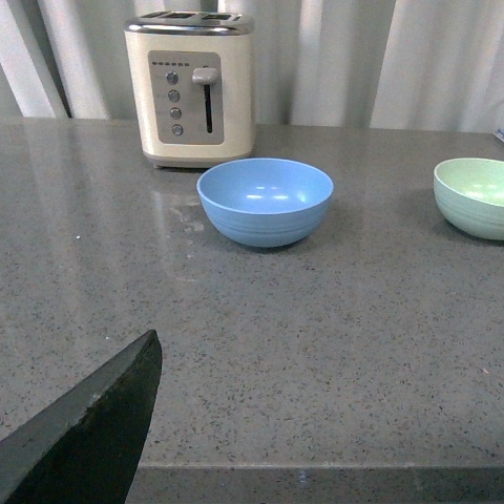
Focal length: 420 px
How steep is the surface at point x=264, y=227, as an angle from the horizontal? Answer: 73 deg.
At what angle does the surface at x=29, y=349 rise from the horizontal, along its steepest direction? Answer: 0 deg.
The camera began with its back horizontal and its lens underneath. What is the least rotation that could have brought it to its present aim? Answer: 58 deg.
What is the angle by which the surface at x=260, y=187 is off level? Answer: 64 deg.
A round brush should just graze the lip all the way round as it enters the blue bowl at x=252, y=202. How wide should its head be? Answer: 12.8 centimetres.
